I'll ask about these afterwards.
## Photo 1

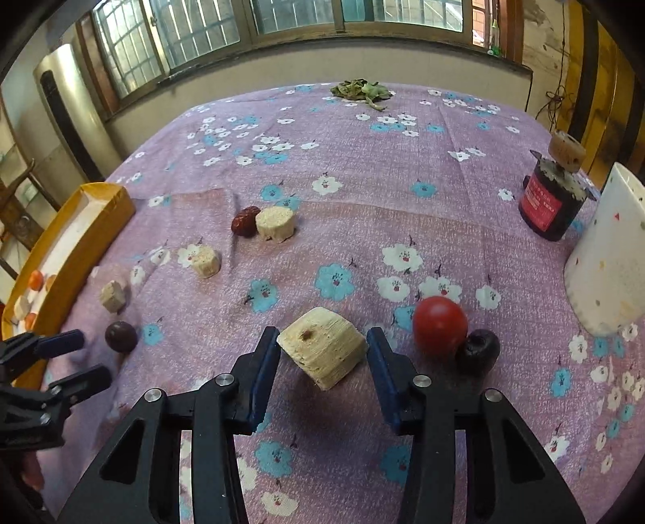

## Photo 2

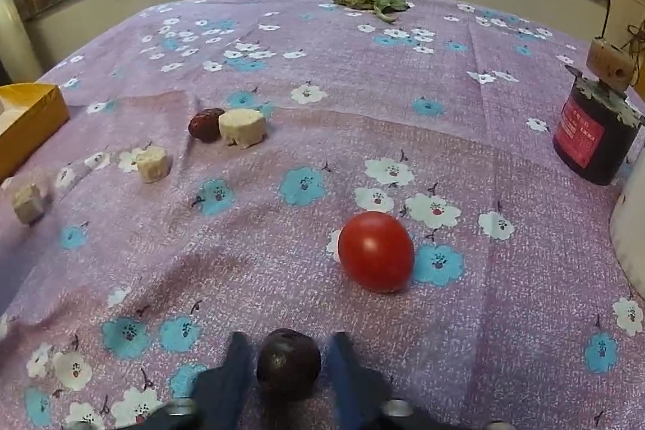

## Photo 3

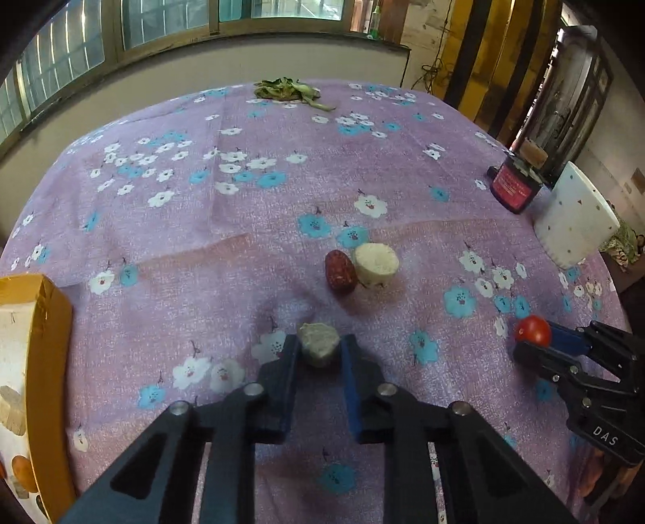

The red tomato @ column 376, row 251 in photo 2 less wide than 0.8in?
no
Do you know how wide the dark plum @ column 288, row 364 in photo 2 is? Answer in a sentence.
The real-world width of the dark plum @ column 288, row 364 in photo 2 is close to 0.8in.
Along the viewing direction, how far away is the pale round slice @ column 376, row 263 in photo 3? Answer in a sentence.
The camera is separated from the pale round slice @ column 376, row 263 in photo 3 by 5.5in.
